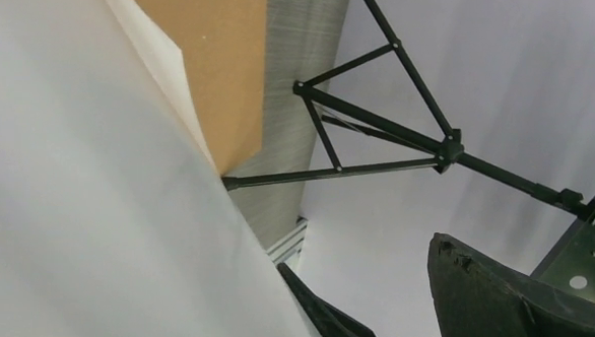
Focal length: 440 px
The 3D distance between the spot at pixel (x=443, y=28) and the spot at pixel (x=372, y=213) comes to 36.7cm.
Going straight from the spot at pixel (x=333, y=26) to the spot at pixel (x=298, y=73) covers 12.2cm.
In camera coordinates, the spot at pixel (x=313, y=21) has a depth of 65.3cm.
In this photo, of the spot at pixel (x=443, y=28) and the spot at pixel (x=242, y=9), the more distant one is the spot at pixel (x=443, y=28).
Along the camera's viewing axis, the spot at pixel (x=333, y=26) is 72.2cm out.
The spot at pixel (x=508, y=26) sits 69.8cm from the camera.
